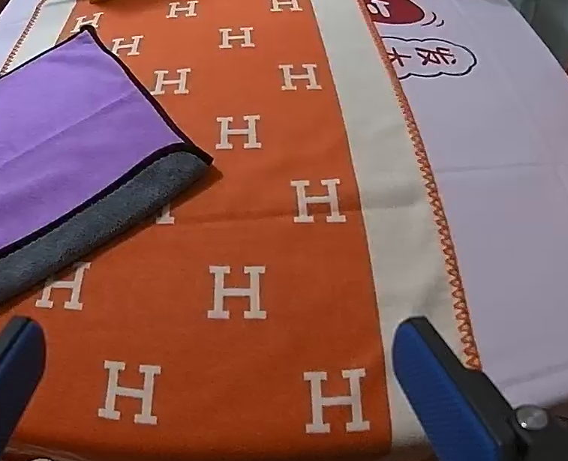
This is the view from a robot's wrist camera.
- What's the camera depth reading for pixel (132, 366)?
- 32.6 cm
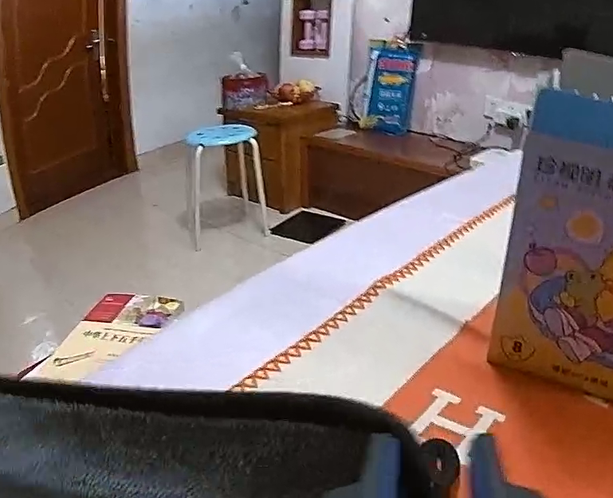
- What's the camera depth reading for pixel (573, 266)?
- 23.3 cm
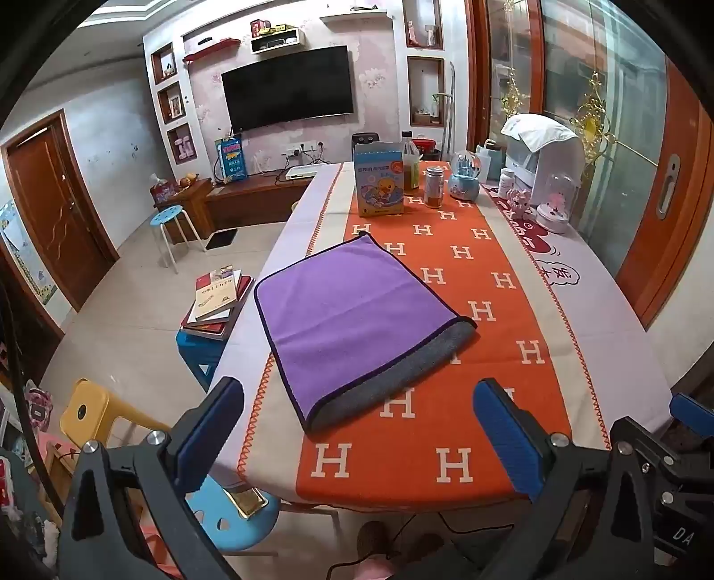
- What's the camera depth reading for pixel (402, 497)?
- 26.0 cm
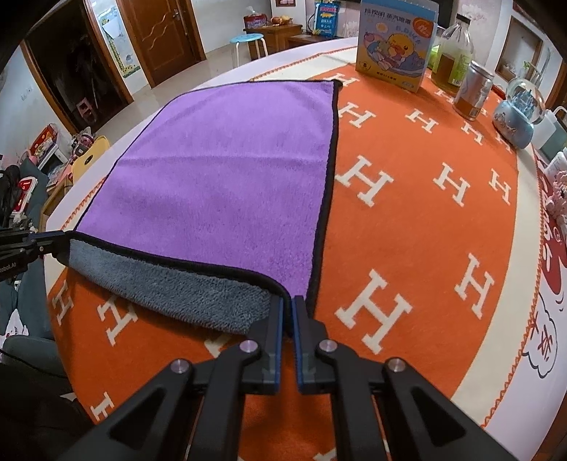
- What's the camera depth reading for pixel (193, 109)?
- 28.1 cm
